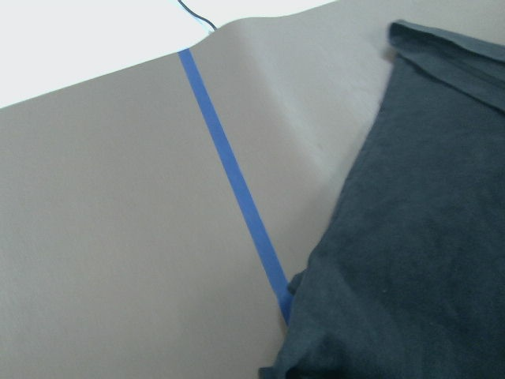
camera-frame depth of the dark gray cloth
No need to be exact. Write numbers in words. Twenty-one centimetres.
